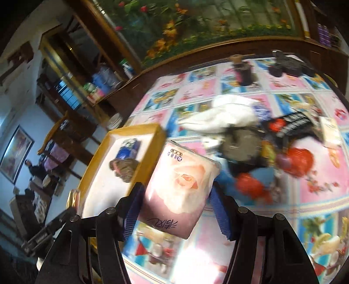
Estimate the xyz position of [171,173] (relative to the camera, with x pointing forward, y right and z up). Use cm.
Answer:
(10.3, -0.5, -1.8)

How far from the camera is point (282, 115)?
223 mm

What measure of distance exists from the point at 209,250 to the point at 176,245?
0.053 meters

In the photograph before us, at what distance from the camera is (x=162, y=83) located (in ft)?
2.017

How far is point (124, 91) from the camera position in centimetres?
142.8

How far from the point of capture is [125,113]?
1744mm

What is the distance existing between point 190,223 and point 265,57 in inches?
26.47

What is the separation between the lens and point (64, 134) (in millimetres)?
806

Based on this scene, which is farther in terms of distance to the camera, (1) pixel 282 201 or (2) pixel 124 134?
(2) pixel 124 134

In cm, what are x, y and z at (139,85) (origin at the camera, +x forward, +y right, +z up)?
(145.1, -45.9, 77.2)

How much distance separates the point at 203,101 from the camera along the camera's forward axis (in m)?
0.376

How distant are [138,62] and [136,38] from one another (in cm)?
31.1

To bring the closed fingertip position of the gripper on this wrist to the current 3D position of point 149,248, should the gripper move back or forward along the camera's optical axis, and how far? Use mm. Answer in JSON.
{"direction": "forward", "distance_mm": 59}

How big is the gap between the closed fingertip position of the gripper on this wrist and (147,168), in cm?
16.5

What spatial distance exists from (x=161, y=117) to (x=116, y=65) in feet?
4.777

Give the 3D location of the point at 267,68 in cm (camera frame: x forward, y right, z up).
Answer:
(35.2, 32.6, 29.9)

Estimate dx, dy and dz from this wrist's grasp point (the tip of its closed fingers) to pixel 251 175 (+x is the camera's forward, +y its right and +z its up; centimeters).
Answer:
(6.2, 11.4, -0.3)

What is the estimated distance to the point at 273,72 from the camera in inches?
12.82

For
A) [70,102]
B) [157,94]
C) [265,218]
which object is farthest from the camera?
[70,102]

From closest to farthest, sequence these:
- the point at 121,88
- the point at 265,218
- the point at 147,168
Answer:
1. the point at 265,218
2. the point at 147,168
3. the point at 121,88

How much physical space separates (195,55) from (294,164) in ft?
4.207

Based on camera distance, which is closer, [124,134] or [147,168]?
[147,168]

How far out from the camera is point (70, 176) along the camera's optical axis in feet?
7.579

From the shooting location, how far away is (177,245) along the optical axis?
176 mm

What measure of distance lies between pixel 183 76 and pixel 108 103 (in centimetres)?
174.2

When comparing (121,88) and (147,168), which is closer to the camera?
(147,168)

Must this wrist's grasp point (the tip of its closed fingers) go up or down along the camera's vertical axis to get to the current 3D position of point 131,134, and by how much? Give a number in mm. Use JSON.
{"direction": "up", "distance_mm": 87}
